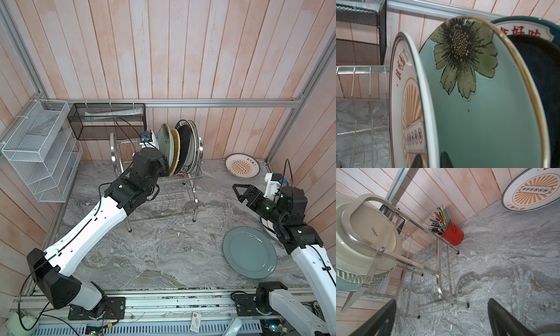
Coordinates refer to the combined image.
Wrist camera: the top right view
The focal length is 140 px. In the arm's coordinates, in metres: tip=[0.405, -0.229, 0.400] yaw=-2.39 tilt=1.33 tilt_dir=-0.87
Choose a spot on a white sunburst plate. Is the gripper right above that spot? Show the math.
White sunburst plate: pixel (408, 121)
Spot straight below the gripper: (429, 162)
Error right in the picture ≈ -0.016 m
Error up in the picture ≈ 0.056 m
Picture right, in the arm's axes = (cos(yaw), sin(yaw)) = (cos(-2.39), sin(-2.39)) = (-0.731, -0.683)
Picture up, in the arm's axes = (-sin(yaw), cos(yaw)) = (0.683, -0.731)
Move = error right × picture right + error up × picture up = -0.016 × (-0.731, -0.683) + 0.056 × (0.683, -0.731) = (0.050, -0.030) m
Goal = tip + move = (0.405, -0.229) + (0.050, -0.030) = (0.455, -0.259) m
Length of the move = √(0.050² + (-0.030)²) = 0.058 m
Lined up (within 0.02 m)? 0.058 ≥ 0.02, so no
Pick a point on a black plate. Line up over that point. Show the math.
Black plate: pixel (549, 92)
Spot straight below the gripper: (429, 162)
Error right in the picture ≈ 0.107 m
Error up in the picture ≈ 0.052 m
Picture right, in the arm's axes = (cos(yaw), sin(yaw)) = (cos(-2.39), sin(-2.39)) = (-0.731, -0.683)
Picture up, in the arm's axes = (-sin(yaw), cos(yaw)) = (0.683, -0.731)
Move = error right × picture right + error up × picture up = 0.107 × (-0.731, -0.683) + 0.052 × (0.683, -0.731) = (-0.043, -0.111) m
Goal = tip + move = (0.405, -0.229) + (-0.043, -0.111) = (0.362, -0.340) m
Length of the move = √((-0.043)² + (-0.111)²) = 0.119 m
Lined up to begin with (within 0.02 m)? 0.119 ≥ 0.02, so no
